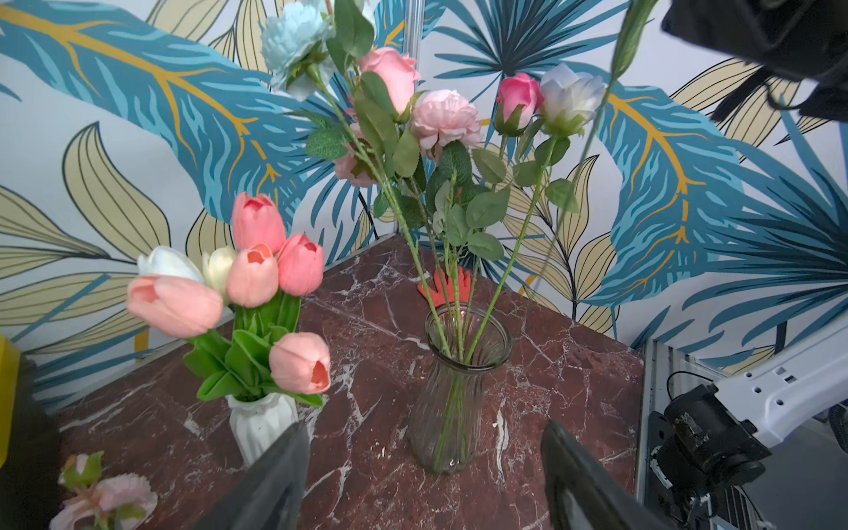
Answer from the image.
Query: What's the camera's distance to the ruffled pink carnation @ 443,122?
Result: 28.9 cm.
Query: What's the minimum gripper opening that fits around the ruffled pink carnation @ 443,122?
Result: 6.6 cm.
